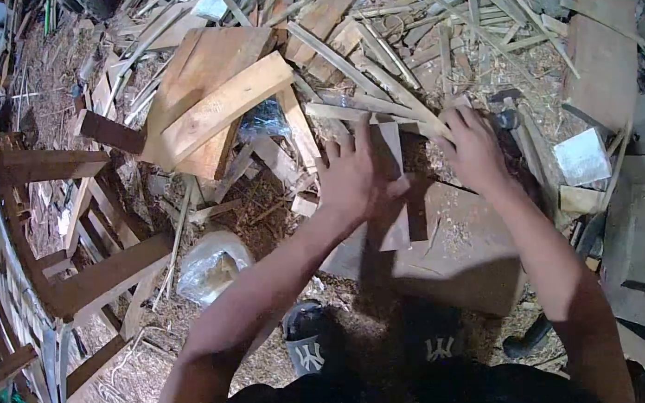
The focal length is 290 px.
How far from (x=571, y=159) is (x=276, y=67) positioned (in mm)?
546

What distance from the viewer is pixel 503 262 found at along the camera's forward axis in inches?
16.41

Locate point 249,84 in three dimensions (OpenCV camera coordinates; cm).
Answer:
(-11.2, -17.4, 39.1)

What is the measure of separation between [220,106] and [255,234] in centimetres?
23.2

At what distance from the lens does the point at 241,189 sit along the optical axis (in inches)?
19.67

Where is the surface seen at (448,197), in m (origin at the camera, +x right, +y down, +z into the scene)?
(0.198, -0.009, 0.421)

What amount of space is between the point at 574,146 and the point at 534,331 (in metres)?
0.39

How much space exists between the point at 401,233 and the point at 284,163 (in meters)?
0.23

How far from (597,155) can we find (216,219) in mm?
695

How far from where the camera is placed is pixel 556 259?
242mm

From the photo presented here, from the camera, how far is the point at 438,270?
445 millimetres

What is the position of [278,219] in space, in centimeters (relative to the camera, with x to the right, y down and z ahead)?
(-7.8, 3.1, 49.9)

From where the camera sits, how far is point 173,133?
1.306 feet

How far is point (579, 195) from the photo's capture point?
39.2 cm

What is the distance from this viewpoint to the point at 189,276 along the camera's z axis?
457 millimetres

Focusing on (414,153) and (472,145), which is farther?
(414,153)

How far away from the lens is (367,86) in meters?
0.45

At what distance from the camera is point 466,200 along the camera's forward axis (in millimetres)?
416

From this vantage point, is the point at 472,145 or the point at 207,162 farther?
the point at 207,162

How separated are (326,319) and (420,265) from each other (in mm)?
209
